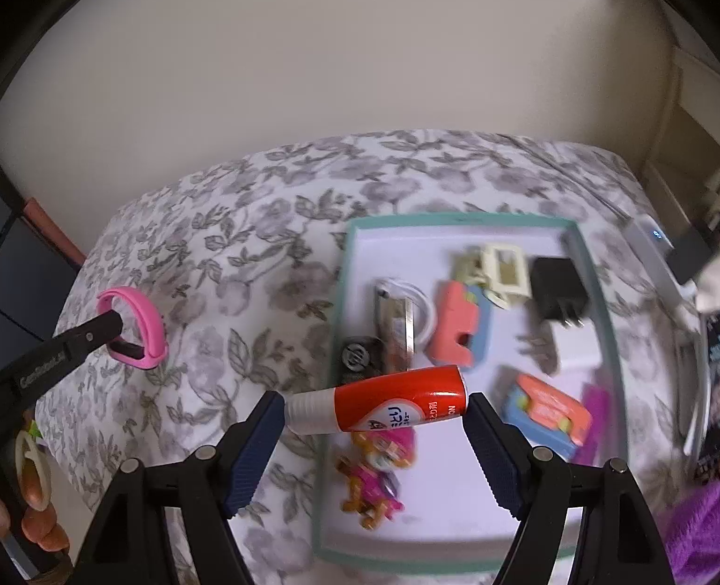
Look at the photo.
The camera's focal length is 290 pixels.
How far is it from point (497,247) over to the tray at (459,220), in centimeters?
approx 5.4 cm
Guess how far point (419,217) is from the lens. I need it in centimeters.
Its depth is about 26.9 cm.
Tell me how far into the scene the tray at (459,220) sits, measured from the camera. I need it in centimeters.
Maybe 26.4 cm.
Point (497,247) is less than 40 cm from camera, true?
yep
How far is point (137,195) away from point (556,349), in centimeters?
Roughly 98.8 cm in a straight line.
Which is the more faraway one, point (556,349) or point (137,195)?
The more distant is point (137,195).
